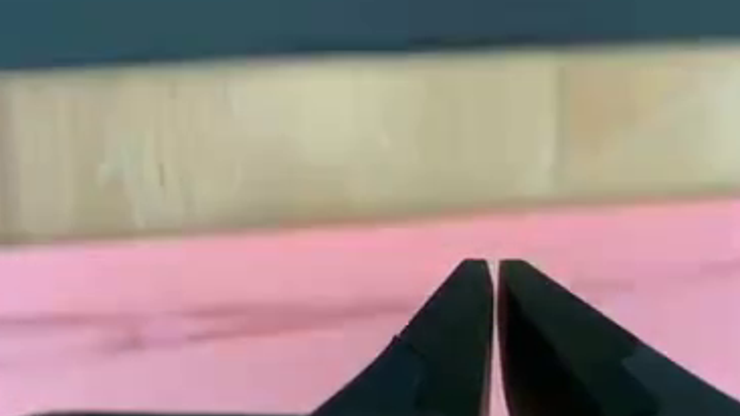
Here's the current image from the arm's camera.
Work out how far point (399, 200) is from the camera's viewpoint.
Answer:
around 0.133 metres
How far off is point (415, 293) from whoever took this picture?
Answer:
around 0.137 metres
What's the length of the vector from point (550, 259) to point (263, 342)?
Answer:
around 0.062 metres
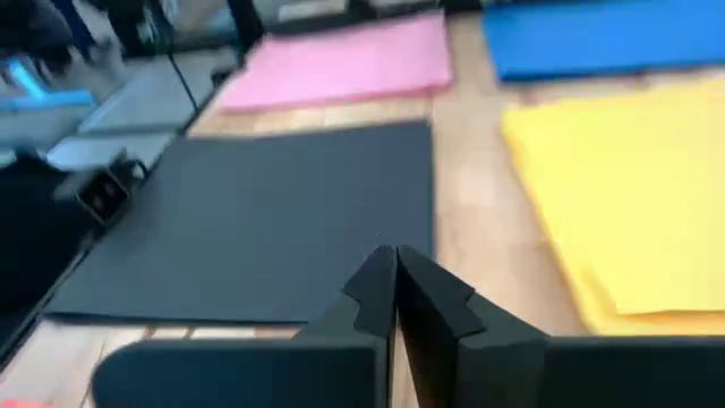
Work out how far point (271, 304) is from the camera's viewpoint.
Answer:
around 0.267 metres
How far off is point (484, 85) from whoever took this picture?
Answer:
around 0.427 metres
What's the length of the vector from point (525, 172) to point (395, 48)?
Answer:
around 0.319 metres
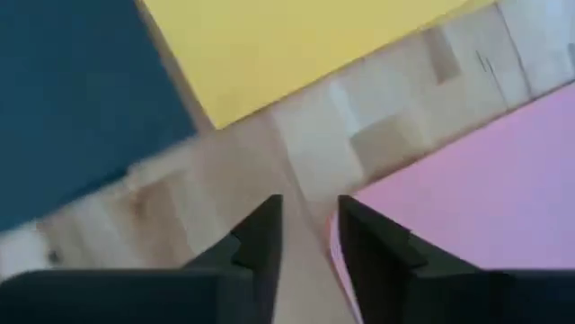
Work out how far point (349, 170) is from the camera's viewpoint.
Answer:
around 0.175 metres
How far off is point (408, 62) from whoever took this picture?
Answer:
around 0.181 metres
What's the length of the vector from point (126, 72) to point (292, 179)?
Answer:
around 0.106 metres
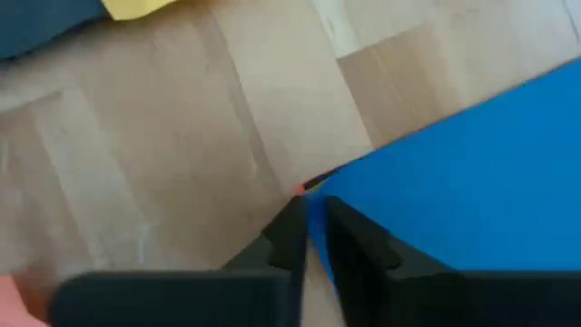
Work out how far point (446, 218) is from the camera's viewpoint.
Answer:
around 0.118 metres
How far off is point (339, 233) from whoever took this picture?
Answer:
around 0.086 metres
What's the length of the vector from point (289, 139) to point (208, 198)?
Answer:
around 0.037 metres
